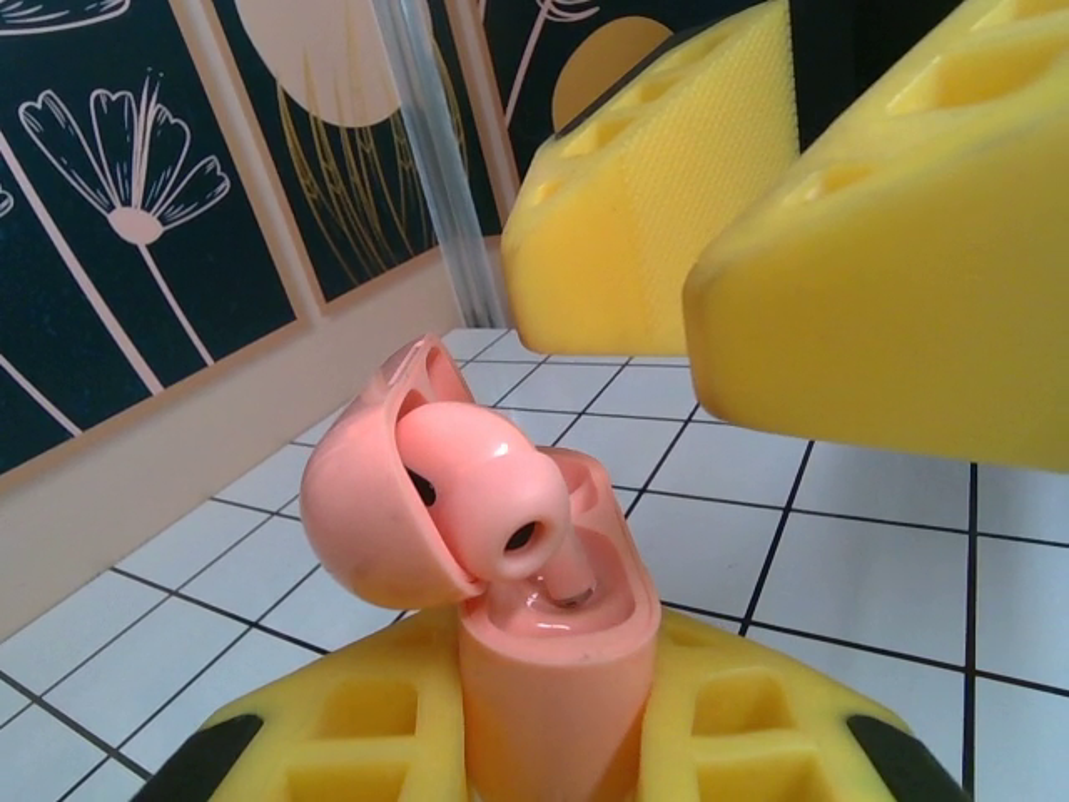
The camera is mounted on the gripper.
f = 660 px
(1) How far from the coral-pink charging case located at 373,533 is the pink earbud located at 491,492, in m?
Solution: 0.013 meters
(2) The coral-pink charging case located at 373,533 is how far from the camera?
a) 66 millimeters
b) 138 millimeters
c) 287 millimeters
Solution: a)
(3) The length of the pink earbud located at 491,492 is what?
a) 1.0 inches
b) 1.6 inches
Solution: a)
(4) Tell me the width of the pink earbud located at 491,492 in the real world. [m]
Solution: 0.014 meters
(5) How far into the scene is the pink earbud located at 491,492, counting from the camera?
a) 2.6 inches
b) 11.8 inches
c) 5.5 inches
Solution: a)
